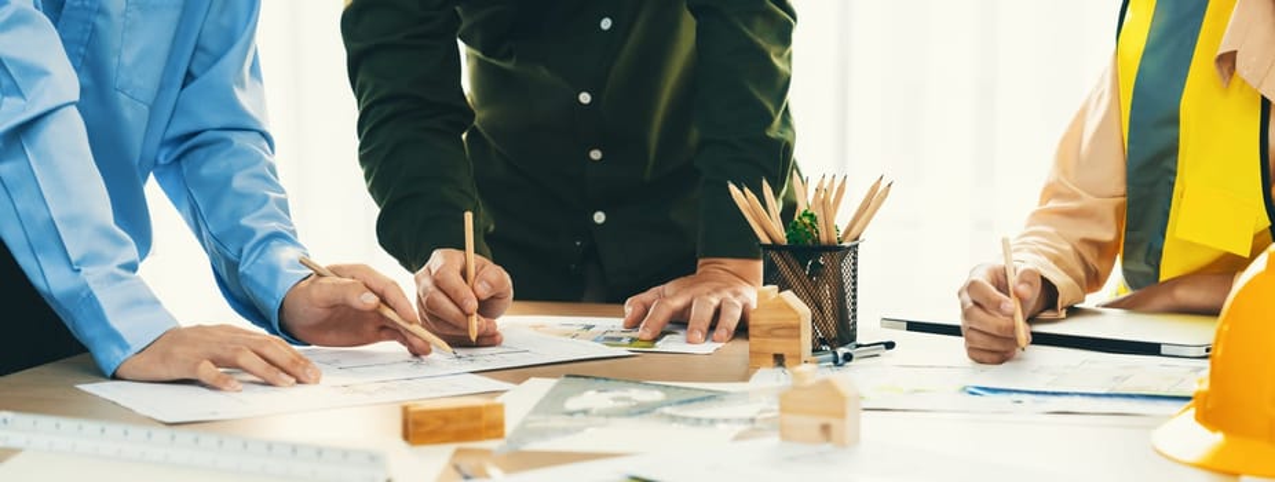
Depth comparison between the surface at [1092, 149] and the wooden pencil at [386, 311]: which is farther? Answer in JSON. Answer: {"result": "surface at [1092, 149]"}
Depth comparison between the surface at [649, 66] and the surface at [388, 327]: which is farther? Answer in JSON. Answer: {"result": "surface at [649, 66]"}
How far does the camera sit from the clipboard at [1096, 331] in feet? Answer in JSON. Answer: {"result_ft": 6.1}
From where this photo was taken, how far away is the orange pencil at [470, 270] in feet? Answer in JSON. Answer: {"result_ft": 6.1}
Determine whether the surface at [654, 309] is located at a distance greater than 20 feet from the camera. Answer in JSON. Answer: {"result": false}
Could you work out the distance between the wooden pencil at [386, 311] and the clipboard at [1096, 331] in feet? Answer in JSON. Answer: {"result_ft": 2.3}
